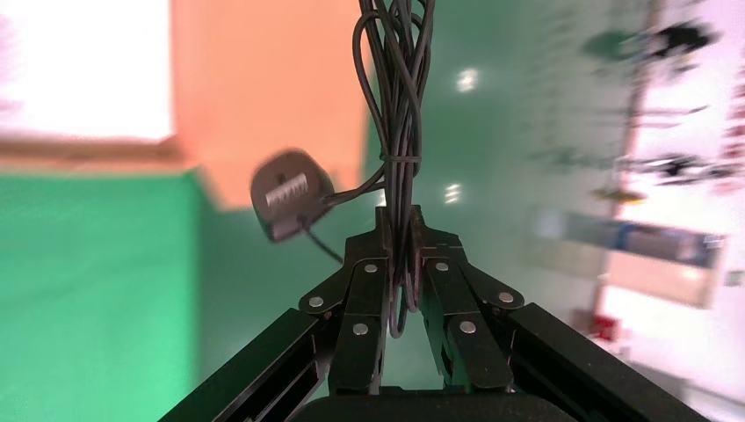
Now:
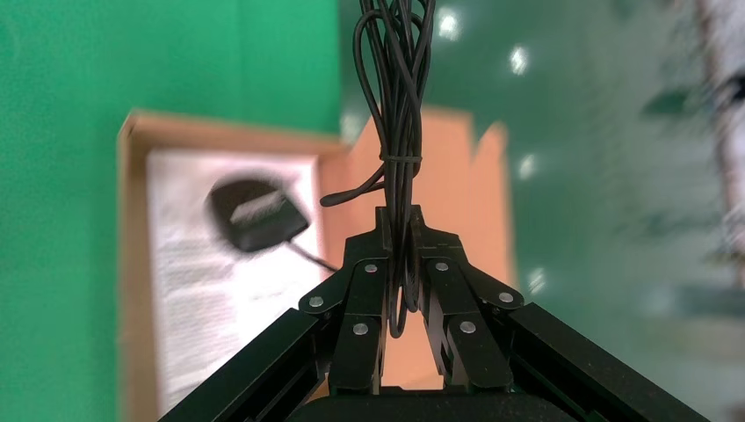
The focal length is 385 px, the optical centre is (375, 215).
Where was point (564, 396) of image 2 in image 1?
on the gripper
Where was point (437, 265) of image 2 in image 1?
on the gripper
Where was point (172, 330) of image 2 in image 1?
[20, 42]
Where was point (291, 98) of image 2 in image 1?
out of view
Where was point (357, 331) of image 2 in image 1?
on the gripper
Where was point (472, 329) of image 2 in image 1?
on the gripper
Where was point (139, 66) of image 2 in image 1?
out of view
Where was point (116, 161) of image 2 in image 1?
out of view
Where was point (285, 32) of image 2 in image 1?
out of view
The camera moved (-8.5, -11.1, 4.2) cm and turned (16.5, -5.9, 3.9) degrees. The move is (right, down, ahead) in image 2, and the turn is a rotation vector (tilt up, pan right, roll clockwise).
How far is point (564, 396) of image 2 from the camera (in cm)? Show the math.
Same point in image 1: it moves with the camera, so can't triangulate
Depth by eye: about 8.3 cm
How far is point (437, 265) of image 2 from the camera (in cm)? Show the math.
Same point in image 1: it moves with the camera, so can't triangulate
Depth by eye: about 11.5 cm
